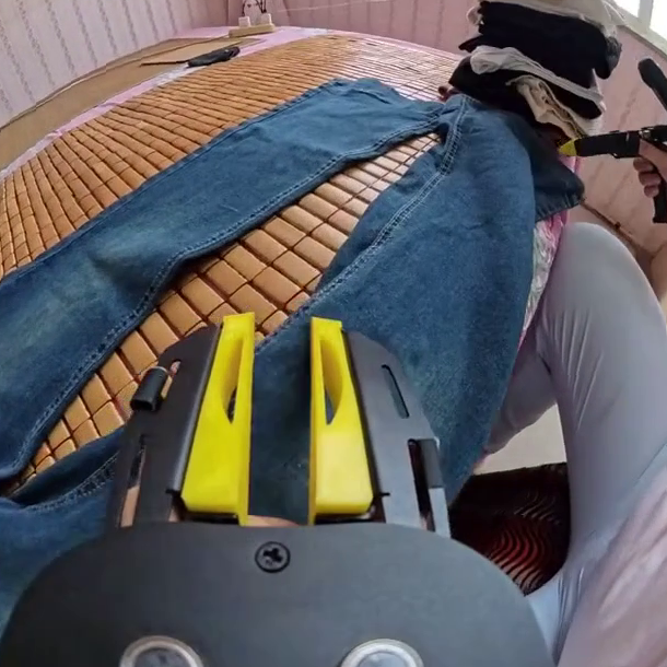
The actual distance between the point at (291, 265) and the point at (386, 428) is close to 19 cm.
The point at (207, 73) is at a depth of 56 cm.
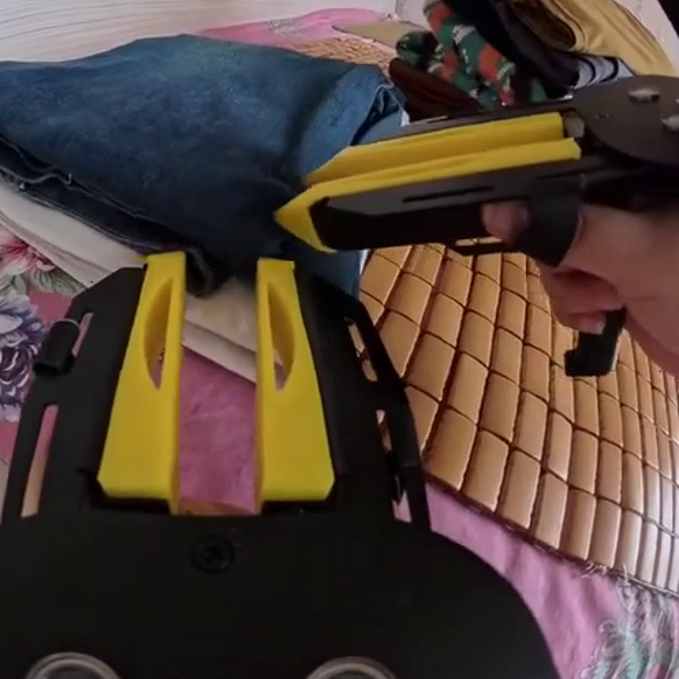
The actual distance between the point at (138, 164) and the point at (303, 309) is close to 10 cm.
The point at (138, 164) is at a depth of 13 cm.
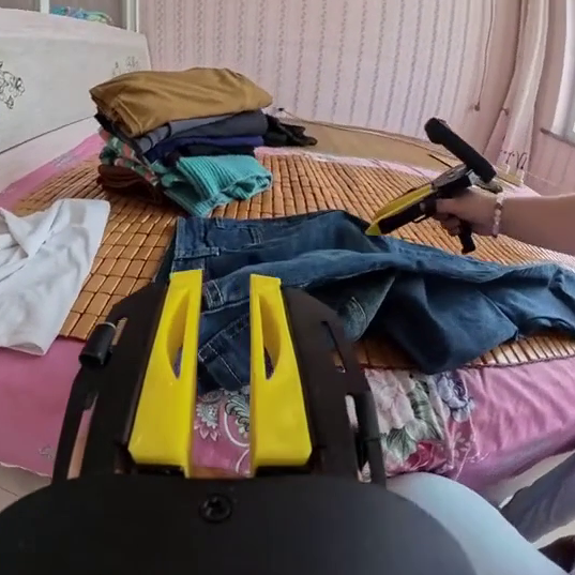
The actual distance between the point at (395, 82) and the point at (194, 139) is close to 188 cm.
The point at (273, 4) is at a depth of 132 cm.
